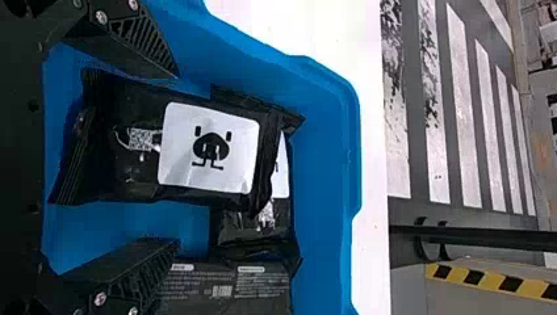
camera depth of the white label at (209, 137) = 194 mm
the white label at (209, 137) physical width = 65 mm
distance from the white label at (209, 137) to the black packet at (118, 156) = 56 mm
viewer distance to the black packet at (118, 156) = 170 mm
